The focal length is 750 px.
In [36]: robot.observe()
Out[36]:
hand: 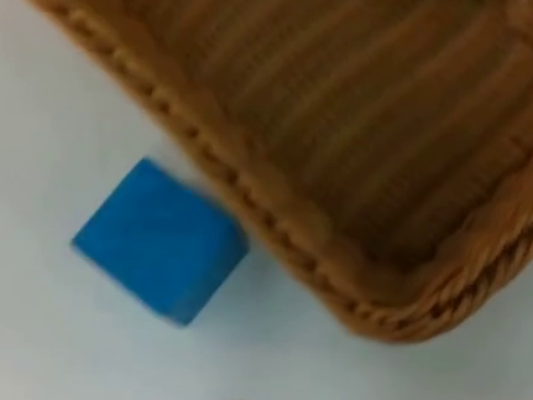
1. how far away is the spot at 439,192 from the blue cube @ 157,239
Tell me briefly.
The real-world distance between the blue cube @ 157,239 and the spot at 439,192 is approximately 12.7 centimeters.
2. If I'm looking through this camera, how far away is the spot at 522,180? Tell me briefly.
The estimated depth of the spot at 522,180 from the camera is 31.4 centimeters.
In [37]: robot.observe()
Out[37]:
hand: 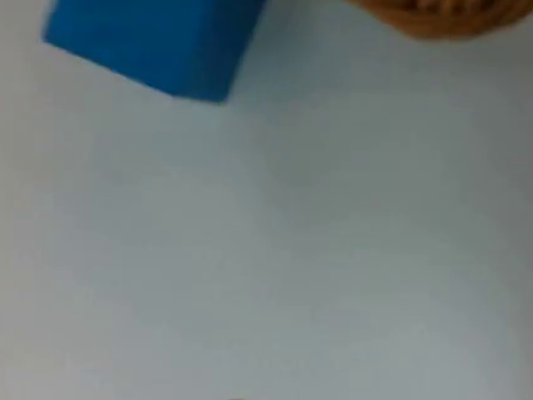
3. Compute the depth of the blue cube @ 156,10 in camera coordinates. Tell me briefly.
From where the picture was taken, the blue cube @ 156,10 is about 23.6 centimeters away.
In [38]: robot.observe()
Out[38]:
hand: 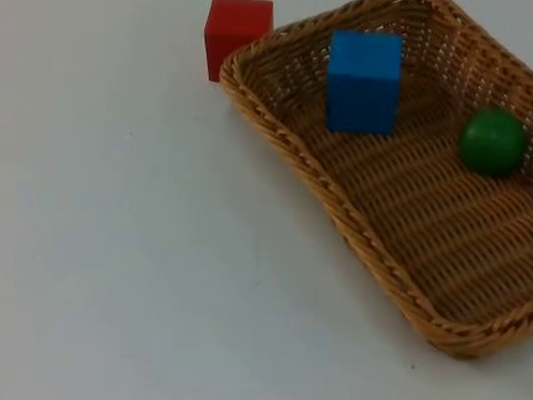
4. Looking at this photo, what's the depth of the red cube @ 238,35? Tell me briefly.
The red cube @ 238,35 has a depth from the camera of 58.8 centimeters.
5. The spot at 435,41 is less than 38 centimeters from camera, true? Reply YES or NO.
NO
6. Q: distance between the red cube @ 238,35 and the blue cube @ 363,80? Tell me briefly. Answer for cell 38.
The distance separating the red cube @ 238,35 and the blue cube @ 363,80 is roughly 12.1 centimeters.
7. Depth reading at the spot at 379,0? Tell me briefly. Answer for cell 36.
Along the camera's viewing axis, the spot at 379,0 is 36.4 centimeters out.
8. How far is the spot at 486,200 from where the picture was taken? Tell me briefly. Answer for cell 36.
The estimated depth of the spot at 486,200 from the camera is 33.0 centimeters.
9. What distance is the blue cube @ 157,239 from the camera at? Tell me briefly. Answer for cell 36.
The blue cube @ 157,239 is at a depth of 30.5 centimeters.
